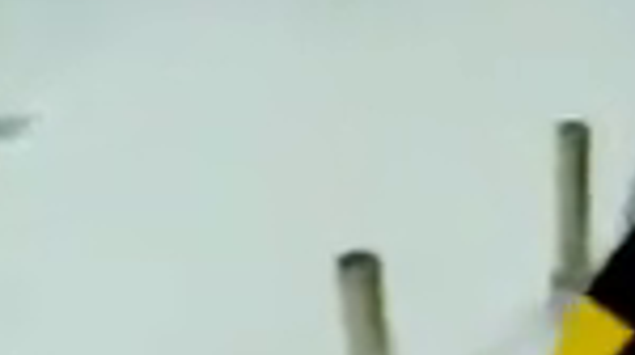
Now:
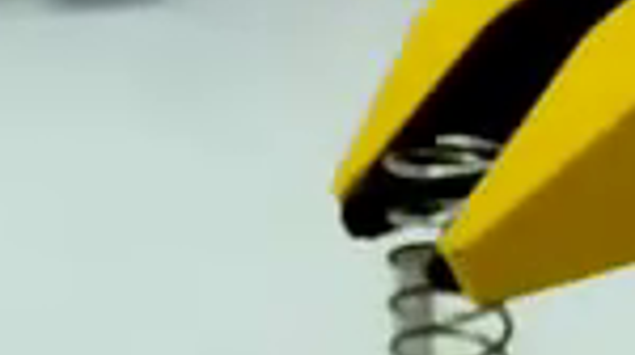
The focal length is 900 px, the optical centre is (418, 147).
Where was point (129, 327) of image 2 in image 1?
[323, 206]
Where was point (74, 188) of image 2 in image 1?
[259, 88]
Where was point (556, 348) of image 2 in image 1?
out of view
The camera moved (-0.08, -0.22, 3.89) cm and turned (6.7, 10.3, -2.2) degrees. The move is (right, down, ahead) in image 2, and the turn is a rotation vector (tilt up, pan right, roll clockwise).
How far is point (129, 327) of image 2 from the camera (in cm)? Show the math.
Match in image 1: (323, 206)
Lens distortion: too large to triangulate
Depth ≈ 30.9 cm
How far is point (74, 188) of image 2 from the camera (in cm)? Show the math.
Match in image 1: (259, 88)
Lens distortion: too large to triangulate
Depth ≈ 44.0 cm
